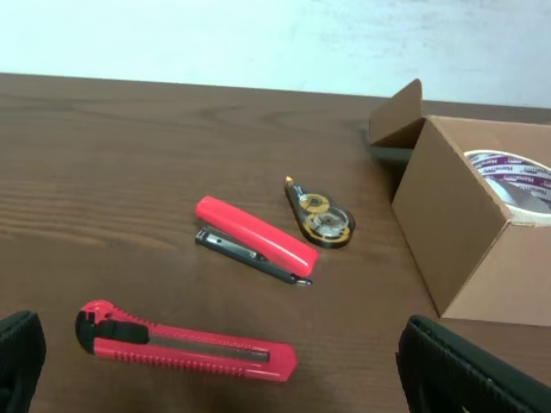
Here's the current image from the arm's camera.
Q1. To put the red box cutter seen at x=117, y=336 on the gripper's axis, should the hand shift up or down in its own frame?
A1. Down.

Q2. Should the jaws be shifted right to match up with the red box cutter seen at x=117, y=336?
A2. No.

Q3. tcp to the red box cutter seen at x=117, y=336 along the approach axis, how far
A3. Approximately 112 millimetres.

